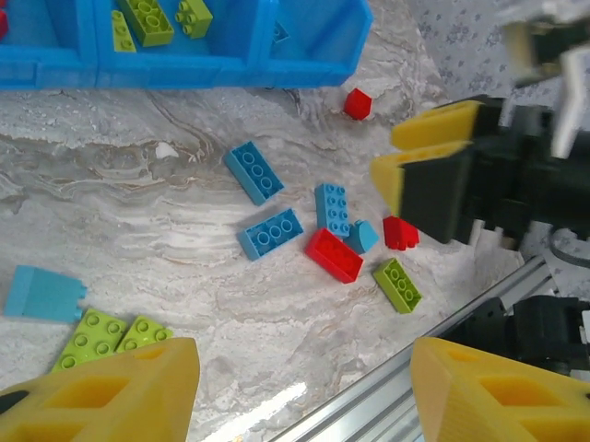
Q1. Can you say whether moving the gripper left would take it toward the longer lime brick at (x=400, y=290)? (yes/no)
A1. no

Q2. Would carrying the small lime brick at (x=144, y=331) to the longer lime brick at (x=400, y=290) move it farther from the camera or closer to the camera?
A2. farther

Q3. Looking at the image, are the gripper's fingertips to the left or to the right of the small lime brick at (x=144, y=331)?
A3. right

